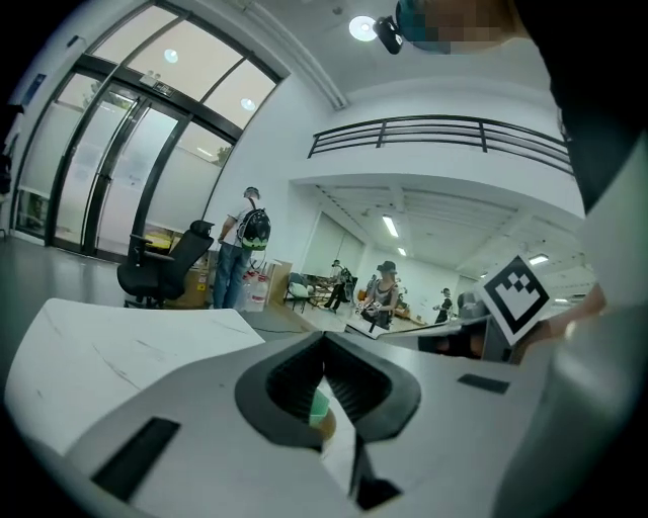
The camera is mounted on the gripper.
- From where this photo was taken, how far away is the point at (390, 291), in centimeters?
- Maybe 180.0 centimeters.
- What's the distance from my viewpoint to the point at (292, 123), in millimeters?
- Roughly 2486 millimeters.
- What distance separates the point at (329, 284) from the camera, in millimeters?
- The depth is 4821 millimeters.
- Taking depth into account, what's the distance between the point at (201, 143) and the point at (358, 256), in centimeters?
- 561.5 centimeters
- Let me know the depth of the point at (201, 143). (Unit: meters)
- About 1.702 meters from the camera.
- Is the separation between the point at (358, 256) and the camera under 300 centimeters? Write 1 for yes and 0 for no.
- 0
